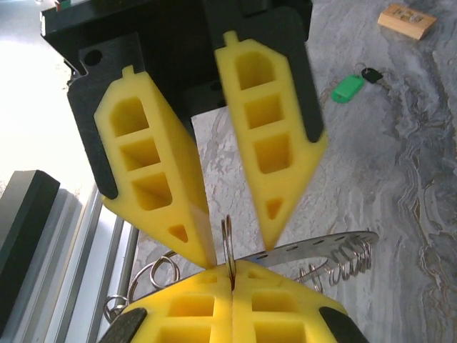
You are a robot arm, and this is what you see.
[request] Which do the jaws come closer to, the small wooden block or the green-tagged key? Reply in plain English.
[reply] The green-tagged key is the closer one.
